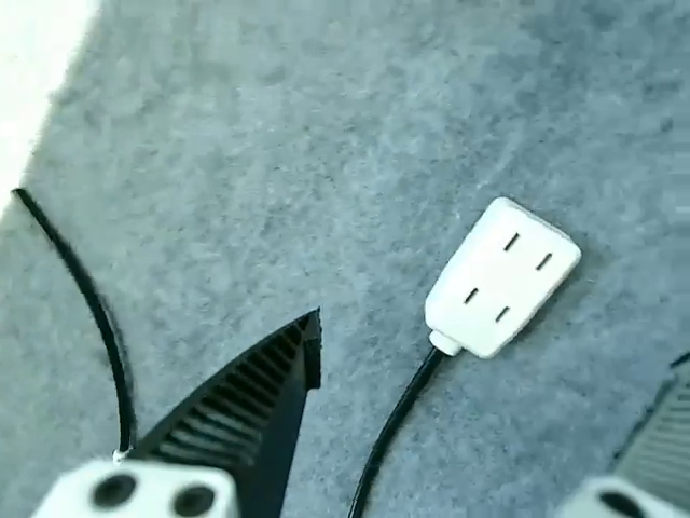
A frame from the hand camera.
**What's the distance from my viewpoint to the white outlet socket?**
15.4 centimeters

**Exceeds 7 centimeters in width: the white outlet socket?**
no

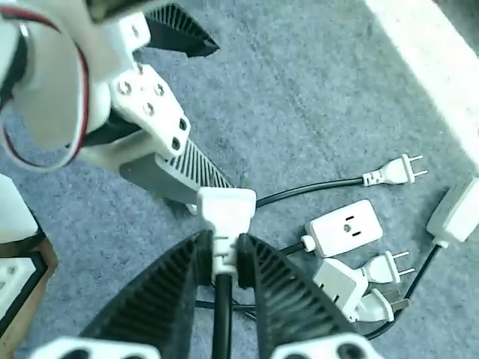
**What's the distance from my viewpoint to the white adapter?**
25.7 centimeters

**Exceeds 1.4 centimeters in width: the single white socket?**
yes

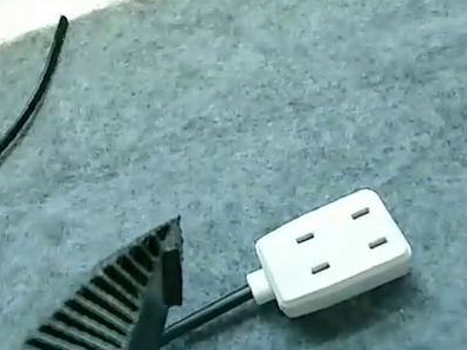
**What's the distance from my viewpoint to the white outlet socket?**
18.8 centimeters

